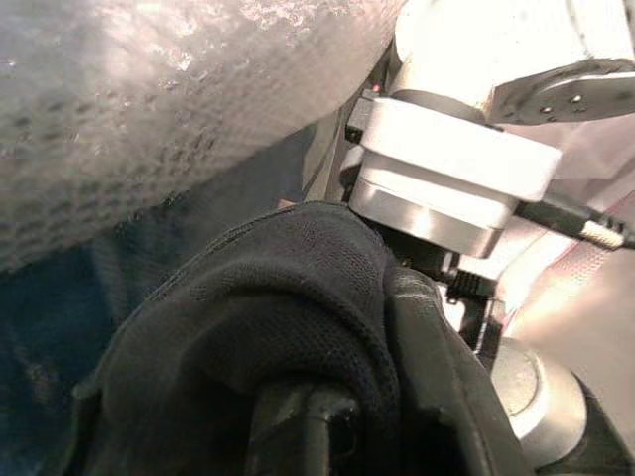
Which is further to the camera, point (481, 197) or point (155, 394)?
point (481, 197)

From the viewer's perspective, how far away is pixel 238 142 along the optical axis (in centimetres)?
20.1

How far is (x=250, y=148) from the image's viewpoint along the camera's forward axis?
21.9cm

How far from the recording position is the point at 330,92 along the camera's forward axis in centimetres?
25.1

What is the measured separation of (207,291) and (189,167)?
4.75 inches

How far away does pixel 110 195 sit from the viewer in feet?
0.474

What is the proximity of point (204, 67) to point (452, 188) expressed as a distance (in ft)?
0.305

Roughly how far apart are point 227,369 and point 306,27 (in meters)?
0.150

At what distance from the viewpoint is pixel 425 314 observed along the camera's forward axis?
72 millimetres

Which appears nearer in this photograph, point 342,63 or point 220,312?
point 220,312

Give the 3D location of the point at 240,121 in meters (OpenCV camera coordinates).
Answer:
(-0.036, -0.053, 0.185)

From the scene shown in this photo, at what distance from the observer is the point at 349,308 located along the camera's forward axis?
61 mm

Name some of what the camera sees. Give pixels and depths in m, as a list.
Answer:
- black garment [258,317]: 0.063 m

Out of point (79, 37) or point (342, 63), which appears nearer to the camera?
point (79, 37)

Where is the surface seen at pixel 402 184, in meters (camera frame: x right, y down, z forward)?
(0.021, -0.014, 0.105)

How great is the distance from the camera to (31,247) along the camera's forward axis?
135 mm

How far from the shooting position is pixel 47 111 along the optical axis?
0.340 ft

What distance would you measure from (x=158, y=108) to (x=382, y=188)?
0.266 feet
